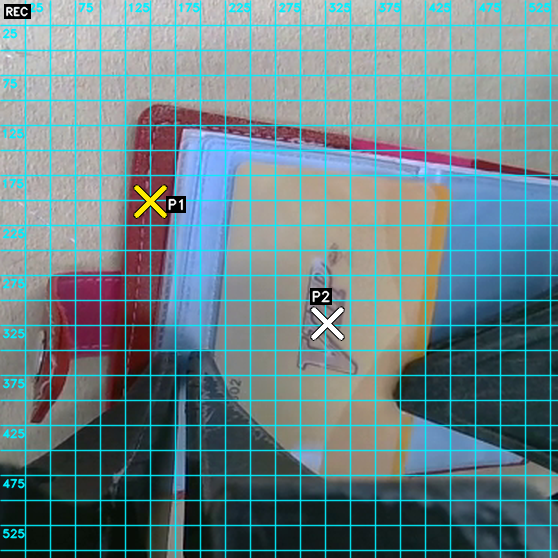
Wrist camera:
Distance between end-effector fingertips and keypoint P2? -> 40 millimeters
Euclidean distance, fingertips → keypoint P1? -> 42 millimeters
